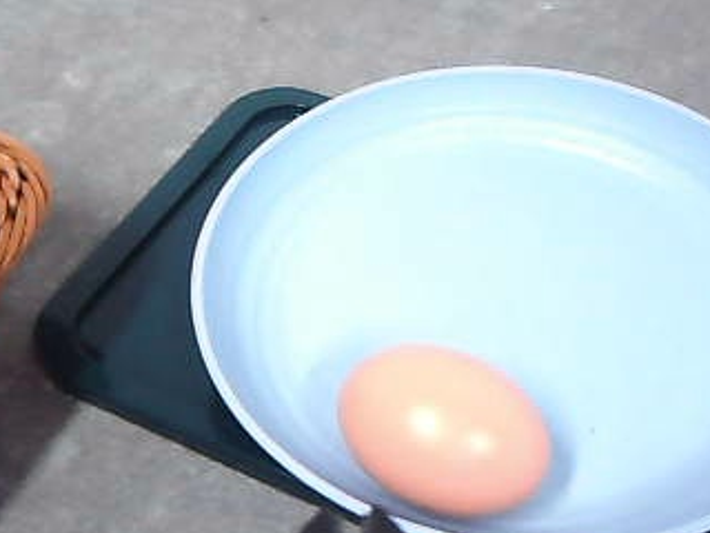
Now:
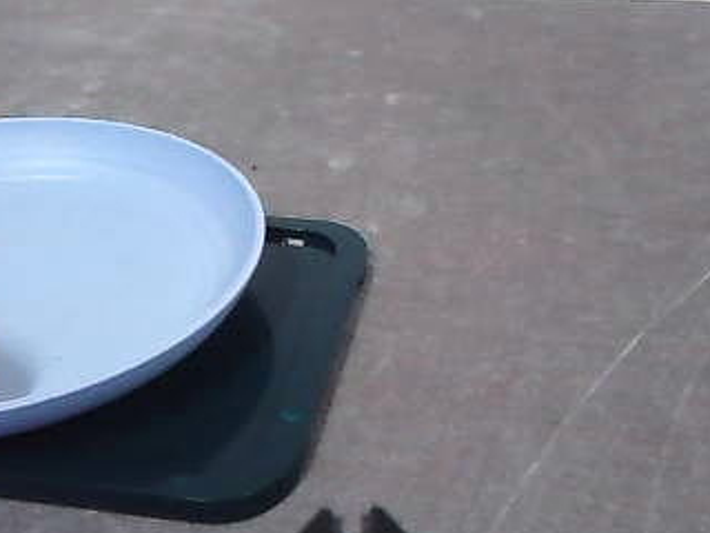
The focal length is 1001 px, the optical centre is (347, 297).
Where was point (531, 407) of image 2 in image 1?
out of view
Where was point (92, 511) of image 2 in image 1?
out of view
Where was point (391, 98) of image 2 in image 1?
out of view
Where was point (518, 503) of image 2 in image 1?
out of view
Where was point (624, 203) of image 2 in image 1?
out of view
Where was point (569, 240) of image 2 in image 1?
out of view
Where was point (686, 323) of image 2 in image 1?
out of view
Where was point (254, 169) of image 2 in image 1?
out of view
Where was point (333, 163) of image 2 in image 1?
out of view
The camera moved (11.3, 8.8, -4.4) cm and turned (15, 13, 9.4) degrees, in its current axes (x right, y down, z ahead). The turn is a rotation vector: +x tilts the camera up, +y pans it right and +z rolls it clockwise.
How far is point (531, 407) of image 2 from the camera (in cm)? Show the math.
In image 1: out of view, so can't triangulate
Depth by eye ≈ 32.5 cm
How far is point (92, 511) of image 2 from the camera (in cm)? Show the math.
In image 1: out of view, so can't triangulate
Depth by eye ≈ 28.6 cm
